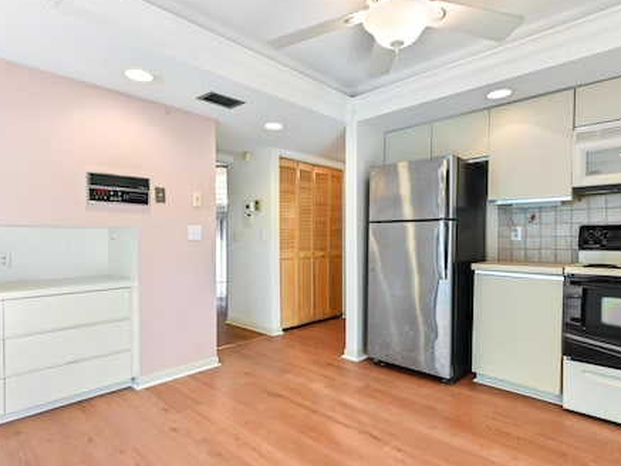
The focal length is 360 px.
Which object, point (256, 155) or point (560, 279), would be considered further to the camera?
point (256, 155)

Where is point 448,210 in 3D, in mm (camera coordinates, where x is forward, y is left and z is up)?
(2796, -1037, 162)

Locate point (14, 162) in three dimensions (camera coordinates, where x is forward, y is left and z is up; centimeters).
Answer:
(221, 182, 43)

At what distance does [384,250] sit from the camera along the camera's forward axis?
124 inches

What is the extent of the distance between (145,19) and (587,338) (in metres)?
3.20

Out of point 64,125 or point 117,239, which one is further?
point 117,239

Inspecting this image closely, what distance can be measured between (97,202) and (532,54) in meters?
3.00

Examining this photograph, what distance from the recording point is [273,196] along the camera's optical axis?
167 inches

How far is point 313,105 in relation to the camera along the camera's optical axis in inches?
120

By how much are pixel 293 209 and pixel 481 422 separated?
2.94 m

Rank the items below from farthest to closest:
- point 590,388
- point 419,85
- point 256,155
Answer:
point 256,155
point 419,85
point 590,388

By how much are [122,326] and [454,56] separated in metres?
3.08

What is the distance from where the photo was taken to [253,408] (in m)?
2.39

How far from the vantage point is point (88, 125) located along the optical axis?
8.24 ft

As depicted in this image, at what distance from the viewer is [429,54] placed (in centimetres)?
261

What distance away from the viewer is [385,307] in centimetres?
314

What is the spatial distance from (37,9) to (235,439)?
241 centimetres

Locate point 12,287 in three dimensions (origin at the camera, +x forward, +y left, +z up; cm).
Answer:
(235, 198, -36)

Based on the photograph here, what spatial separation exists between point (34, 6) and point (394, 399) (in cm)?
304

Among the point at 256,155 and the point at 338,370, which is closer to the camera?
the point at 338,370

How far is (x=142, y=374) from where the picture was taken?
2723 millimetres

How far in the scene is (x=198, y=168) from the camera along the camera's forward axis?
3.09 metres

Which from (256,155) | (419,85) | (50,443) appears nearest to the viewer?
(50,443)
